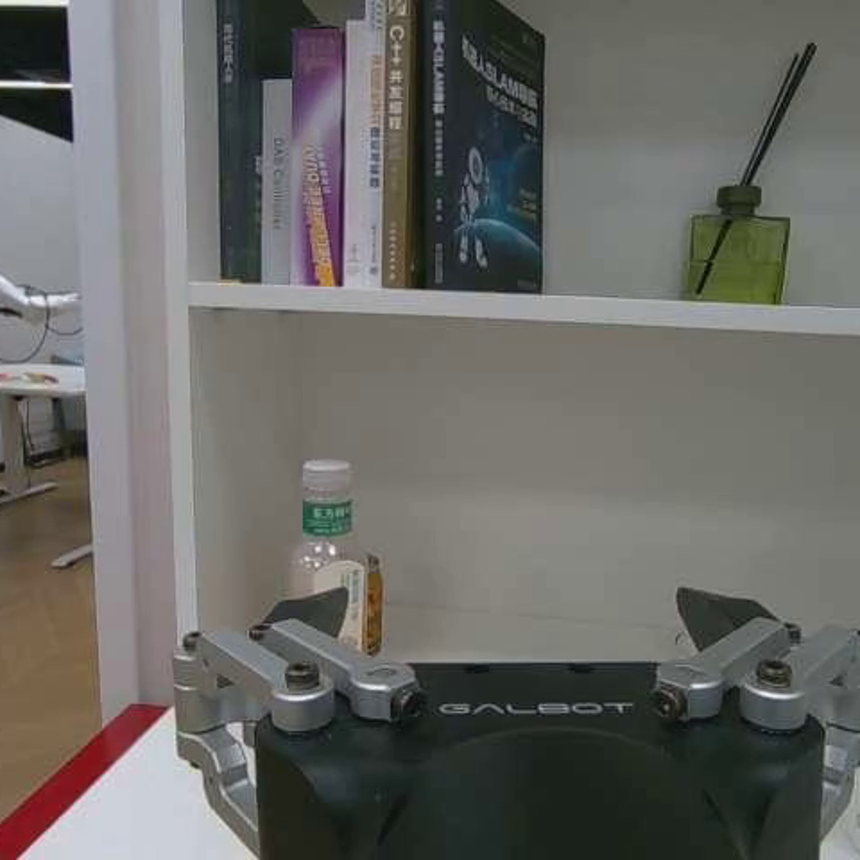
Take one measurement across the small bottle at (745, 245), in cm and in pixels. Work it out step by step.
Actual size: about 8.9 cm
Edges: (691, 240), (788, 249)
Size in pixels = sqrt((788 - 691)^2 + (249 - 240)^2) = 97 px
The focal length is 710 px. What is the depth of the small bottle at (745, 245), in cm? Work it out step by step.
Distance from the camera = focal length * actual size / size in pixels = 710 * 8.9 / 97 = 65.1 cm
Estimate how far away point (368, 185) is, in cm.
55.1
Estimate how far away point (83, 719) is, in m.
1.856
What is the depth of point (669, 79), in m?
0.682
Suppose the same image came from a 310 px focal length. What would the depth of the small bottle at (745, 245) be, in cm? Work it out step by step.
Distance from the camera = focal length * actual size / size in pixels = 310 * 8.9 / 97 = 28.4 cm
